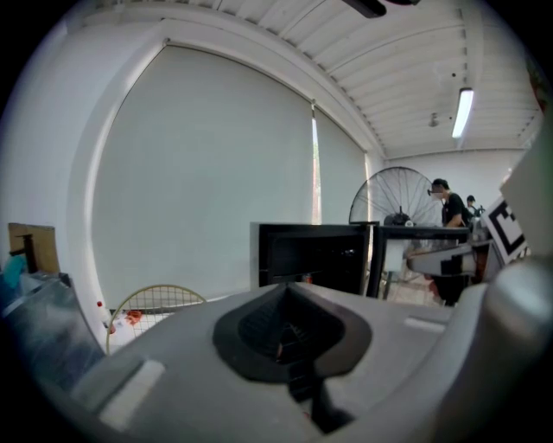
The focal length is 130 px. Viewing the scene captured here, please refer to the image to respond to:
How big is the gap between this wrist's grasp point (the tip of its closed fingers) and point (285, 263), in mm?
553

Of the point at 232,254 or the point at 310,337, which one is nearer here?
the point at 310,337

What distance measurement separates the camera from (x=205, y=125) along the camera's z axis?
0.70m

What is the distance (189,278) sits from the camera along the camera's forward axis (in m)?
0.69

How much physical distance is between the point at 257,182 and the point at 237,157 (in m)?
0.24

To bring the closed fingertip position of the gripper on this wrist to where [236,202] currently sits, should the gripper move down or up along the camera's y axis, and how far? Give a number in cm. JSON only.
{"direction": "up", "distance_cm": 17.2}

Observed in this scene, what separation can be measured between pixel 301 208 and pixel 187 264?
100.7 centimetres

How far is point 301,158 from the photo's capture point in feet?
3.96

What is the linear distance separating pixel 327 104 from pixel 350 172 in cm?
103.9

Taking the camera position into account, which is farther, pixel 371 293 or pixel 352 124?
pixel 352 124

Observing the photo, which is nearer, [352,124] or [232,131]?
[232,131]

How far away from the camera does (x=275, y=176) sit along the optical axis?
103.6cm

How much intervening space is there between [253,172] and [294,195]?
417 millimetres

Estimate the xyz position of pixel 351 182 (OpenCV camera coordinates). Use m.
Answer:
(1.083, -0.555, 1.815)

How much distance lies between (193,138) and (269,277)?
3.038 ft

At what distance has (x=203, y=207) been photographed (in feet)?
2.43

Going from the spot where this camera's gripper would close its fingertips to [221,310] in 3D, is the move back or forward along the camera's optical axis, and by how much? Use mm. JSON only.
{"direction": "back", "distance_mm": 45}

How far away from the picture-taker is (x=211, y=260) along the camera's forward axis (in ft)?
2.54

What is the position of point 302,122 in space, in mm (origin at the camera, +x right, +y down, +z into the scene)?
(244, -1051, 1216)

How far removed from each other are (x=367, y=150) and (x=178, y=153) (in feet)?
10.28

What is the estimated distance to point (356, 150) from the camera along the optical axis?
2.01 metres

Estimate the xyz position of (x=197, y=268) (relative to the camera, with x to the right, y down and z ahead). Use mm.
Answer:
(-527, 314, 721)

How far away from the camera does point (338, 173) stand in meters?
1.59

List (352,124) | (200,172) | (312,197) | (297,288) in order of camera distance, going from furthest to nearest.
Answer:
(352,124)
(312,197)
(200,172)
(297,288)

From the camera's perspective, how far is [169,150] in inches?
23.38

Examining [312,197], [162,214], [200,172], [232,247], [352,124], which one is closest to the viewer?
[162,214]

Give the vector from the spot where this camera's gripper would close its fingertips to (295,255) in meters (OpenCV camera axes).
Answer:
(0.071, 0.131, 0.535)
